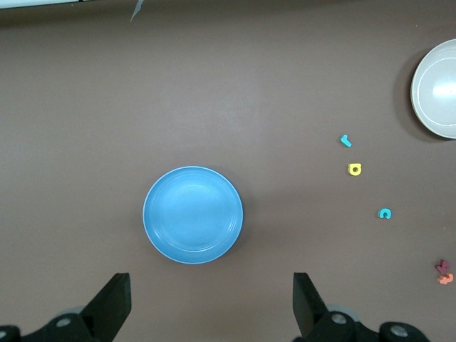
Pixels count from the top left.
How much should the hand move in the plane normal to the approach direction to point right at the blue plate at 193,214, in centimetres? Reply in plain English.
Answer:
The sideways and vertical offset from the gripper's axis to the blue plate at 193,214 is 7 cm to the left and 6 cm down.
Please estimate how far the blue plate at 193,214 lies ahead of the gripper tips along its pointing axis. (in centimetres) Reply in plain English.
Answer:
The forward distance from the fingertips along the gripper's pointing direction to the blue plate at 193,214 is 40 cm.
